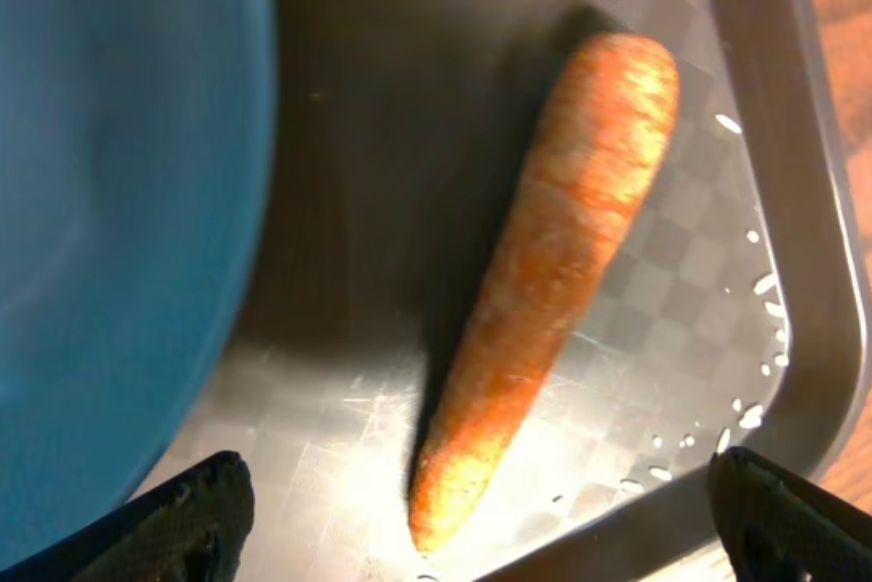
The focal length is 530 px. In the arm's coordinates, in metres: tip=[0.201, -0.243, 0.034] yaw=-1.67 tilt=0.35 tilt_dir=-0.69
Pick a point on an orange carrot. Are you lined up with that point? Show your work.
Orange carrot: pixel (611, 110)
Spot straight below the gripper: (450, 422)
Offset right in the picture ≈ 0.029 m
Offset up in the picture ≈ 0.067 m
Picture right, in the arm's axes = (cos(yaw), sin(yaw)) = (cos(-1.67), sin(-1.67)) = (-0.099, -0.995)
Picture up, in the arm's axes = (-sin(yaw), cos(yaw)) = (0.995, -0.099)
Move = offset right × picture right + offset up × picture up = 0.029 × (-0.099, -0.995) + 0.067 × (0.995, -0.099) = (0.064, -0.035) m
Target = tip + move = (0.201, -0.243) + (0.064, -0.035) = (0.265, -0.278) m
Length of the move = √(0.064² + (-0.035)²) = 0.073 m
Lined up (within 0.02 m)? 0.073 ≥ 0.02, so no
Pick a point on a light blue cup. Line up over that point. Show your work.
Light blue cup: pixel (115, 91)
Spot straight below the gripper: (450, 422)
Offset right in the picture ≈ -0.069 m
Offset up in the picture ≈ 0.071 m
Picture right, in the arm's axes = (cos(yaw), sin(yaw)) = (cos(-1.67), sin(-1.67)) = (-0.099, -0.995)
Picture up, in the arm's axes = (-sin(yaw), cos(yaw)) = (0.995, -0.099)
Move = offset right × picture right + offset up × picture up = -0.069 × (-0.099, -0.995) + 0.071 × (0.995, -0.099) = (0.077, 0.062) m
Target = tip + move = (0.201, -0.243) + (0.077, 0.062) = (0.278, -0.181) m
Length of the move = √(0.077² + 0.062²) = 0.099 m
Lined up to begin with (within 0.02 m)? 0.099 ≥ 0.02, so no
